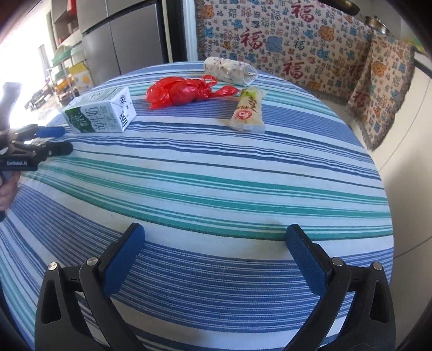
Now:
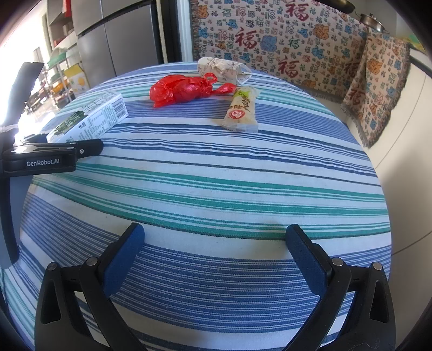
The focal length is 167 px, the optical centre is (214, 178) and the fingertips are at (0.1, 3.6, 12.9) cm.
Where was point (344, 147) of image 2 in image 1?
[349, 150]
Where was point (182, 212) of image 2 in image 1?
[189, 211]
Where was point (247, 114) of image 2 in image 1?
[254, 114]
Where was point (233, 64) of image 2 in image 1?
[240, 64]
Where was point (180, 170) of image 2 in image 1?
[187, 170]
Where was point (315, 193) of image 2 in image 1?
[320, 195]
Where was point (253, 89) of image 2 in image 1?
[260, 90]
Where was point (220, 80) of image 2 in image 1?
[226, 80]
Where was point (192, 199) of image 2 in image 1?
[199, 198]
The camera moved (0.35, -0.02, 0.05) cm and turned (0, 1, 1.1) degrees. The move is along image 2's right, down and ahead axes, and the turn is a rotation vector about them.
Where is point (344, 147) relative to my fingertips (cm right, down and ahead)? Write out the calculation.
Same point in image 1: (349, 150)
Lens distortion: too large to triangulate
Depth by eye ≈ 17.2 cm
Right of the camera ≈ 17.6 cm
Down from the camera ≈ -4.1 cm
Offset = (right, down, depth) − fingertips = (17.6, -4.1, 17.2) − (0.1, 3.6, 12.9) = (17.5, -7.7, 4.3) cm
Between the fingers? no
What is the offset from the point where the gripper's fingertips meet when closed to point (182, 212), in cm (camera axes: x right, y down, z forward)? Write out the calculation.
Same point in image 1: (189, 211)
Lens distortion: small
With the camera's turn undone = (189, 211) rotated by (0, -1, -1.1) degrees = (187, 212)
Disparity in x = 187 − 182 = 5 px, too small to triangulate
Depth by eye ≈ 12.5 cm
Right of the camera = (x − centre x) × depth ÷ focal length = (182 − 214) × 12.5 ÷ 167 = -2.4 cm
Down from the camera = (y − centre y) × depth ÷ focal length = (212 − 178) × 12.5 ÷ 167 = 2.5 cm
Offset = (right, down, depth) − fingertips = (-2.4, 2.5, 12.5) − (0.1, 3.6, 12.9) = (-2.5, -1.1, -0.4) cm
Between the fingers? maybe
